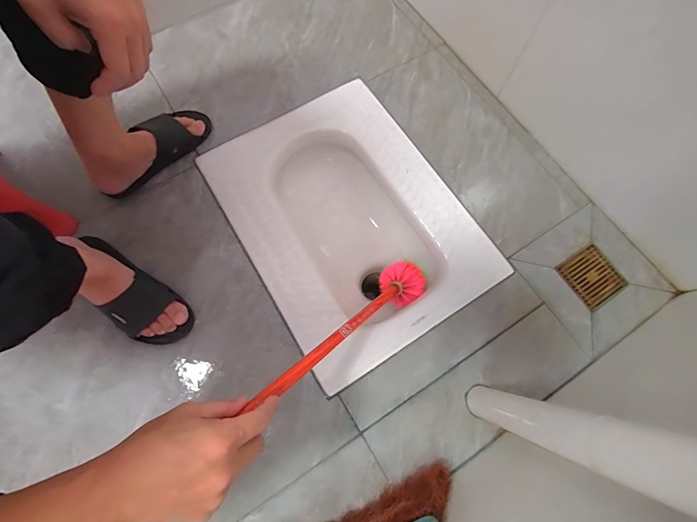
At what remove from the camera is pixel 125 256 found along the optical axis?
0.580m

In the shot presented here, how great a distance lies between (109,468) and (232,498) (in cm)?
32.5

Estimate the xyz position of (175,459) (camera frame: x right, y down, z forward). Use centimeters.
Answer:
(-13.3, 15.2, 24.1)

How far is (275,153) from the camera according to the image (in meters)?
0.667

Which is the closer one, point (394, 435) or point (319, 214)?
point (394, 435)

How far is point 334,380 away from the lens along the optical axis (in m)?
0.539

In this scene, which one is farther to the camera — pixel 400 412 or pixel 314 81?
pixel 314 81

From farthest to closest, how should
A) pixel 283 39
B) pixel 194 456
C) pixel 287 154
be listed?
pixel 283 39 > pixel 287 154 > pixel 194 456

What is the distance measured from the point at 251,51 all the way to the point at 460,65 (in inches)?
19.43

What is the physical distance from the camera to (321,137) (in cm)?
68.6

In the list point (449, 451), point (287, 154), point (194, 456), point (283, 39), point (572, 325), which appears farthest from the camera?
point (283, 39)

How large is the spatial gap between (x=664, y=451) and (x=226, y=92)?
2.903 ft

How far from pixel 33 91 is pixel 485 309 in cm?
104.2

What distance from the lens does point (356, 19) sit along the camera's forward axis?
2.562 ft

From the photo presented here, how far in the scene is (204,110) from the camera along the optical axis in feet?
2.242

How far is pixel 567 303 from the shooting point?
1.928 ft

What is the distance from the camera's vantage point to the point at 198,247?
1.962 ft

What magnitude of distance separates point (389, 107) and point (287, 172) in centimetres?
27.5

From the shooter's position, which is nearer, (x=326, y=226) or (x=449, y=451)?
(x=449, y=451)

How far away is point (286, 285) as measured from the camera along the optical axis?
594mm

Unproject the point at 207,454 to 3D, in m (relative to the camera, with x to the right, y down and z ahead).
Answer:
(-0.111, 0.153, 0.248)

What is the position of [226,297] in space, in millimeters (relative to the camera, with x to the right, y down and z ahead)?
(-225, 67, 581)

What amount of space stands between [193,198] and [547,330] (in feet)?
2.348
